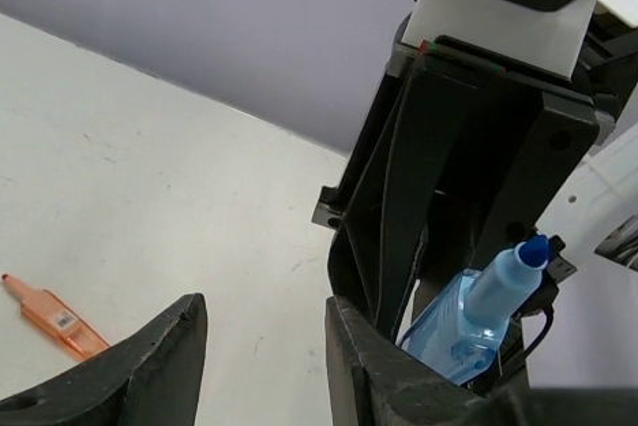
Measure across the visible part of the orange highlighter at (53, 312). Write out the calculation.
True size ≈ 2.6 cm
Endpoints: (40, 329), (62, 302)
Apparent size = sqrt((62 - 40)^2 + (329 - 302)^2) = 35 px
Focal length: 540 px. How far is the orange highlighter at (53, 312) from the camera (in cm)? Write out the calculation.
Distance from the camera = focal length * true size / apparent size = 540 * 2.6 / 35 = 40.1 cm
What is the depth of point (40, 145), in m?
0.555
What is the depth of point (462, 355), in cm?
13.6
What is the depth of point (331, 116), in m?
0.759
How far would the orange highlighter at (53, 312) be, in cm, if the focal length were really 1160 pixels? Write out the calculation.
Distance from the camera = focal length * true size / apparent size = 1160 * 2.6 / 35 = 86.2 cm
